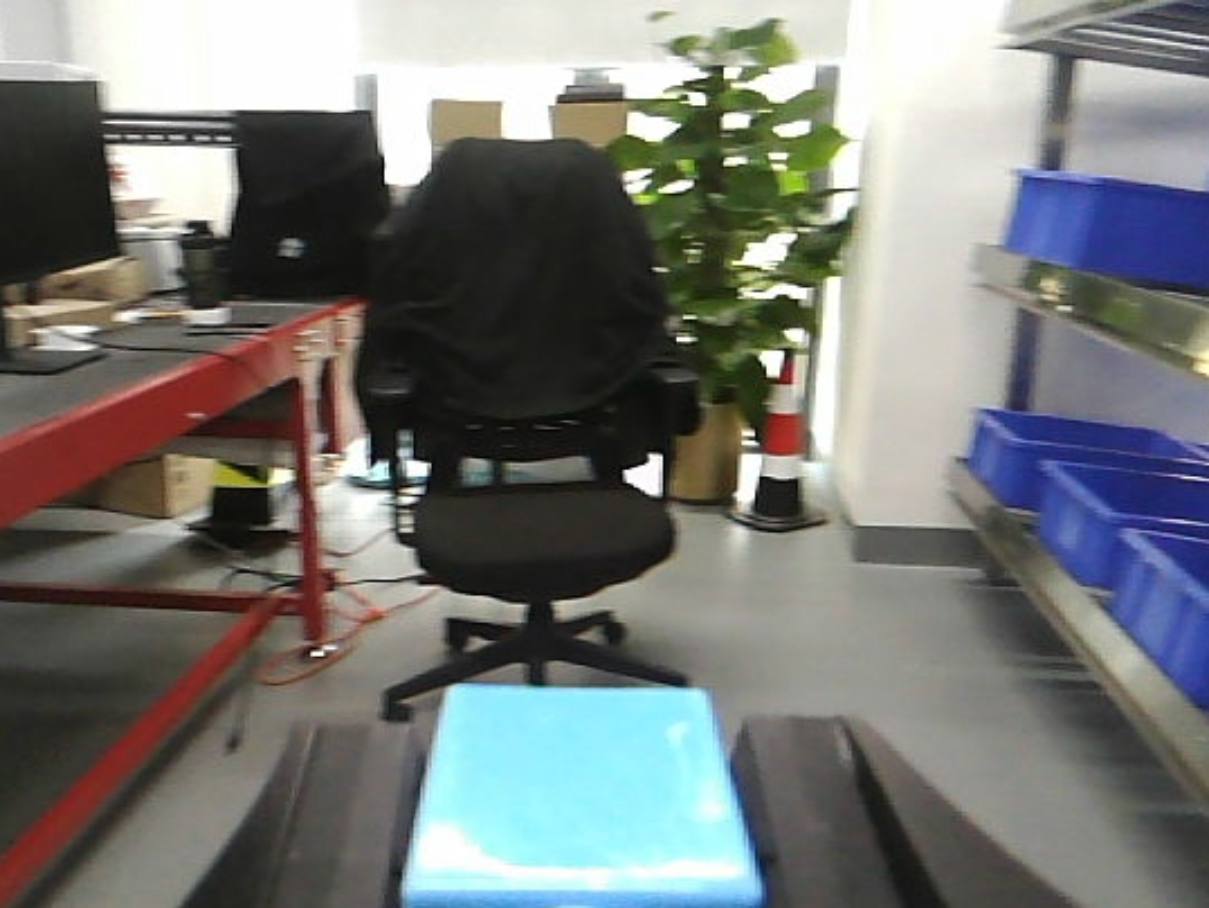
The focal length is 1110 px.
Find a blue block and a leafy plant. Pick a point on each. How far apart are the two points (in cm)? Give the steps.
Blue block: at (585, 888), depth ≈ 8.5 cm
Leafy plant: at (731, 196), depth ≈ 305.0 cm
Offset in the image plane ≈ 96.3 cm
Depth offset = 305.0 - 8.5 = 296.5 cm
Total distance = sqrt(offset in the image plane^2 + depth offset^2) = sqrt(96.3^2 + 296.5^2) = 311.7 cm
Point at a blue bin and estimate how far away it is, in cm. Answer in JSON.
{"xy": [1194, 601], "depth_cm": 156.1}
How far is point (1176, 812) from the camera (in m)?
1.902
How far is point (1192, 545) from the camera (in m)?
1.768
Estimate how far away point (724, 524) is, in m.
3.291
